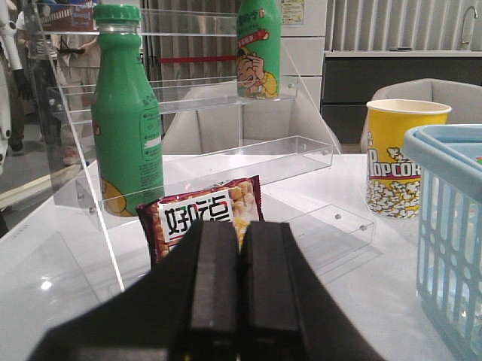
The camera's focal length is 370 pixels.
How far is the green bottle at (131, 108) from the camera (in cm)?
34.7
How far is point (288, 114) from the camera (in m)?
1.083
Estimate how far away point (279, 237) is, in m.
0.103
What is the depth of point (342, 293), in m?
0.424
